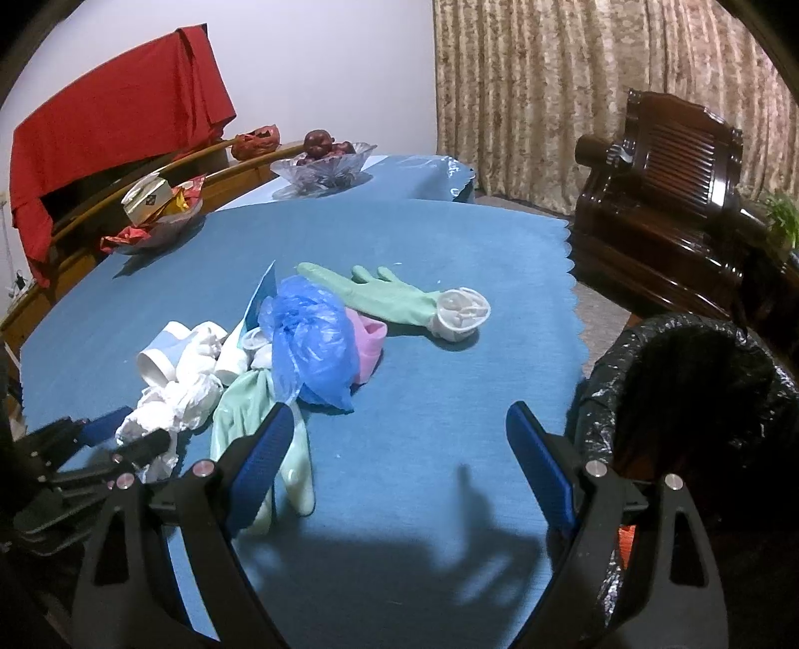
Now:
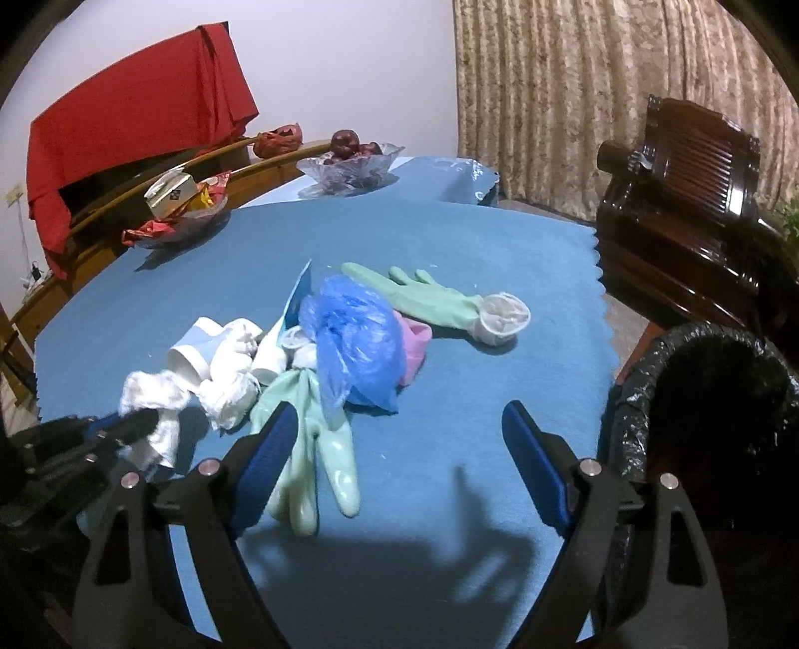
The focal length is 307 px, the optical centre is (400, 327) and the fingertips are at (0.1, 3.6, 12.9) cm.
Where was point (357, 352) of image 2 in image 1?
[308, 352]
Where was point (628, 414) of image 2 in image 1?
[592, 410]
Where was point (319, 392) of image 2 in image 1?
[274, 391]
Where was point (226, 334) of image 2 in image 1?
[192, 337]
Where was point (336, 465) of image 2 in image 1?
[290, 463]
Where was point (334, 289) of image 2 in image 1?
[288, 290]
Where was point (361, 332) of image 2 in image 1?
[312, 332]
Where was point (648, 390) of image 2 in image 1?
[616, 384]
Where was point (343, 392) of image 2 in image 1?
[293, 391]
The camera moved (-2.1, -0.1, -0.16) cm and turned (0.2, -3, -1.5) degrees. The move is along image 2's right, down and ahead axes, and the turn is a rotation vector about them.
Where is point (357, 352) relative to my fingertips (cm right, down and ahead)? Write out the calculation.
In image 1: (308, 352)
Lens distortion: too large to triangulate
Depth: about 18.6 cm
Right of the camera = (x - centre x) * depth / focal length = (357 - 400) * 18.6 / 307 = -2.6 cm
Down from the camera = (y - centre y) * depth / focal length = (352 - 327) * 18.6 / 307 = 1.5 cm
From the fingertips = (right, down, depth) - fingertips = (-2.6, 1.5, 18.6) - (0.1, 3.6, 12.9) = (-2.7, -2.1, 5.7) cm
If I closed now, would that point be between the fingertips? no
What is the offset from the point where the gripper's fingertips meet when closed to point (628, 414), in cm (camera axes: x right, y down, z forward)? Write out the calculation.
In image 1: (592, 410)
Lens distortion: too large to triangulate
Depth: about 14.5 cm
Right of the camera: about 14.1 cm
Down from the camera: about 5.4 cm
From the fingertips = (right, down, depth) - fingertips = (14.1, 5.4, 14.5) - (0.1, 3.6, 12.9) = (14.0, 1.8, 1.6) cm
If I closed now, would that point be between the fingertips? no
